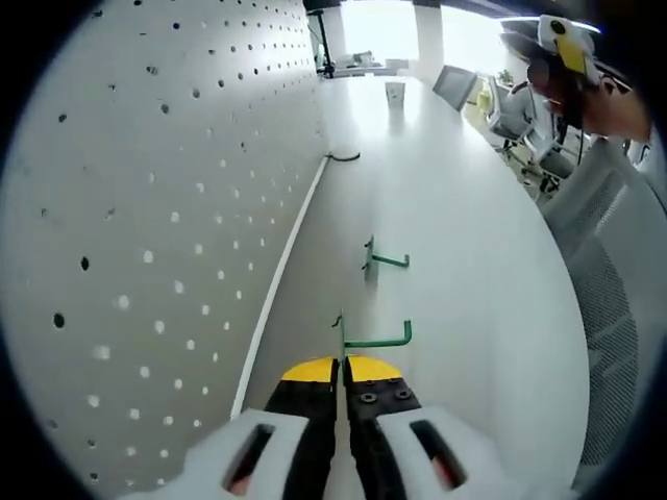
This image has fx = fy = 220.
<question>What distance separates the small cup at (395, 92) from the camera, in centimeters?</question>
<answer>That's 54.2 cm.</answer>
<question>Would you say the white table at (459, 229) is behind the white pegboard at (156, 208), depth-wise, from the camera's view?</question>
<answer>Yes</answer>
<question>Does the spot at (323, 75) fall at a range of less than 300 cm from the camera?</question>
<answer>Yes</answer>
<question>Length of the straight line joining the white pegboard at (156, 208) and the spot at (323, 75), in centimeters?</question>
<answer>Around 223.8 cm.</answer>
